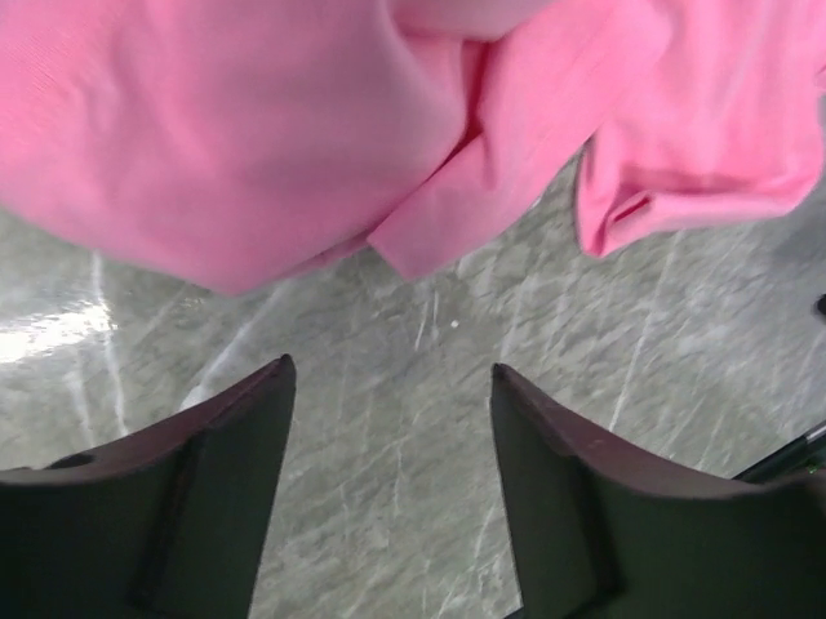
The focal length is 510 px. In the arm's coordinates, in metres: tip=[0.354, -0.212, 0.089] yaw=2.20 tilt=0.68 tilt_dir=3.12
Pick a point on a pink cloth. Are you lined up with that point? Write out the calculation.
Pink cloth: pixel (222, 145)
Going straight down, the gripper lands at: (320, 299)
Gap right in the picture ≈ -0.034 m
Gap up in the picture ≈ 0.063 m
Picture right, in the arm's axes = (cos(yaw), sin(yaw)) = (cos(2.20), sin(2.20)) = (-0.589, 0.808)
Picture up, in the arm's axes = (-sin(yaw), cos(yaw)) = (-0.808, -0.589)
Move = gap right × picture right + gap up × picture up = -0.034 × (-0.589, 0.808) + 0.063 × (-0.808, -0.589) = (-0.031, -0.065) m
New position = tip + move = (0.354, -0.212) + (-0.031, -0.065) = (0.323, -0.277) m
Distance to move = √((-0.031)² + (-0.065)²) = 0.072 m
Lined up (within 0.02 m)? 0.072 ≥ 0.02, so no
